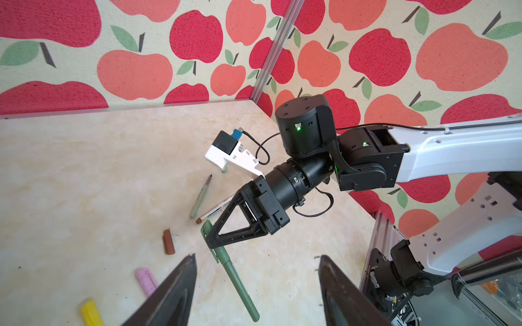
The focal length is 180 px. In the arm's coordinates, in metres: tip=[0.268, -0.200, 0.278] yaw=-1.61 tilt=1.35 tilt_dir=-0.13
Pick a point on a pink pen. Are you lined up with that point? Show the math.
Pink pen: pixel (144, 275)
Going straight down, the gripper lands: below the picture
Offset right in the picture ≈ -0.076 m
Offset up in the picture ≈ 0.066 m
Picture right, in the arm's axes = (cos(yaw), sin(yaw)) = (cos(-1.61), sin(-1.61)) = (-0.039, -0.999)
Picture up, in the arm's axes = (-sin(yaw), cos(yaw)) = (0.999, -0.039)
Move = offset right * picture right + offset up * picture up = -0.076 * (-0.039, -0.999) + 0.066 * (0.999, -0.039) = (0.069, 0.073) m
New position = tip + move = (0.268, -0.200) + (0.069, 0.073) = (0.337, -0.127) m
Length of the move = sqrt(0.069^2 + 0.073^2) = 0.100 m
Lined up (within 0.02 m)? 0.100 >= 0.02, so no
